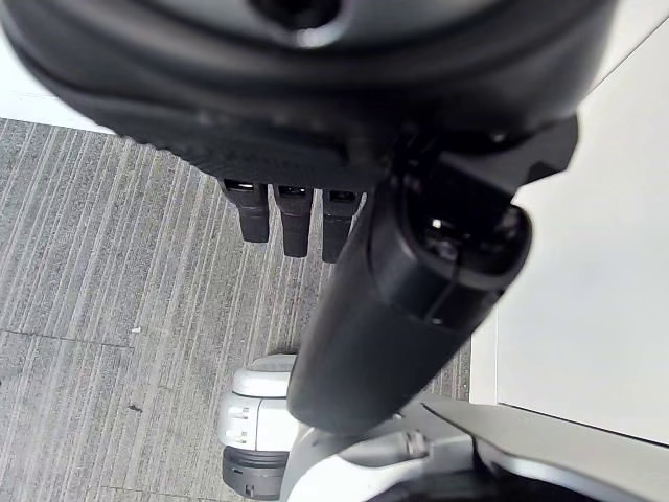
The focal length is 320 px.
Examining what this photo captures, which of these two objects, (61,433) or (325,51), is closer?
(325,51)

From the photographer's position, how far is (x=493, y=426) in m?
0.082

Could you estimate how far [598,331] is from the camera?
1.126 ft

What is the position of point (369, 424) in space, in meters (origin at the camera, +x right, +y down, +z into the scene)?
(0.005, 0.041, 0.081)

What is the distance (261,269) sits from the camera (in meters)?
0.598

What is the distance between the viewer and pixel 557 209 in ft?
1.433

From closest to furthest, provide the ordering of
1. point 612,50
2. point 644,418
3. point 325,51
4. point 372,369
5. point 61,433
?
point 325,51
point 372,369
point 644,418
point 612,50
point 61,433

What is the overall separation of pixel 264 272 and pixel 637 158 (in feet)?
1.789

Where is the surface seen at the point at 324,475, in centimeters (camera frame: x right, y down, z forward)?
(-0.7, 5.7, 8.6)

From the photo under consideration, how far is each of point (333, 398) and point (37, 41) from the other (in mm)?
84

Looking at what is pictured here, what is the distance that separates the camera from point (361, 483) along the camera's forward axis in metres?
0.081

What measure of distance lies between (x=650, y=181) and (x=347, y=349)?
15.15 inches

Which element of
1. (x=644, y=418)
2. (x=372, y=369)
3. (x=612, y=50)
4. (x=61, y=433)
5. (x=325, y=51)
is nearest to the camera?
(x=325, y=51)

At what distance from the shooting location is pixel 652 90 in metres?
0.309

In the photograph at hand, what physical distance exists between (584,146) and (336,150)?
472 millimetres

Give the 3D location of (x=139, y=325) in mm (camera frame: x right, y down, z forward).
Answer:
(-379, 112, 567)

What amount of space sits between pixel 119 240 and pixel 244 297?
25.9 centimetres

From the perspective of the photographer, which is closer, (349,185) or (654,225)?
(349,185)

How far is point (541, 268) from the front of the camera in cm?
45.5

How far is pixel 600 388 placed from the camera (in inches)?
13.06

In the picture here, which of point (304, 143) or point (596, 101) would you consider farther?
point (596, 101)

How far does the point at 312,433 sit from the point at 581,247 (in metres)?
0.407

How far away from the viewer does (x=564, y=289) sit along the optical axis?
404 millimetres
